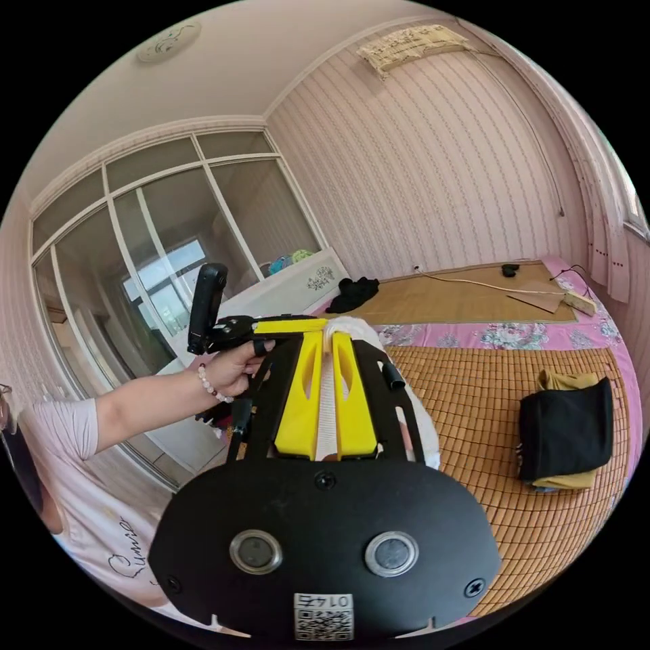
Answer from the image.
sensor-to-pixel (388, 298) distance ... 157 centimetres
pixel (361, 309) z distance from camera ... 164 centimetres
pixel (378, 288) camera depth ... 193 centimetres
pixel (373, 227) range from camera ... 185 centimetres
